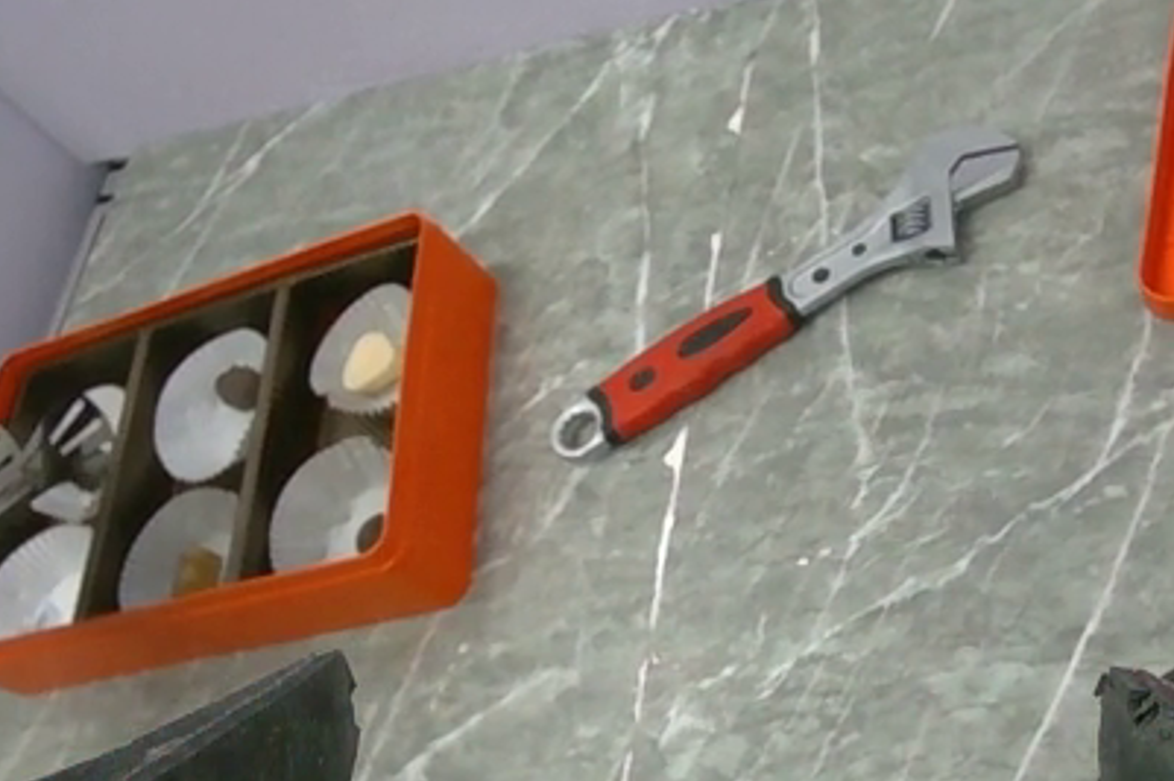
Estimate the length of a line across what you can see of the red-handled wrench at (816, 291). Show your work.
Physical size ≈ 24.5 cm
Opposite edges: (590, 458), (1017, 145)
Size in pixels = √((1017 - 590)² + (458 - 145)²) = 529 px
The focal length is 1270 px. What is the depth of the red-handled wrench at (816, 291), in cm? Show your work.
Depth = focal length × physical size / size in pixels = 1270 × 24.5 / 529 = 58.8 cm
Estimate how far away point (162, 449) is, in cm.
71.0
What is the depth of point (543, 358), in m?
0.655
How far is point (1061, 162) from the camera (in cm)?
57.1
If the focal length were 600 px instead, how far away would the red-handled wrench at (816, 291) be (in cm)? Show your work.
Depth = focal length × physical size / size in pixels = 600 × 24.5 / 529 = 27.8 cm
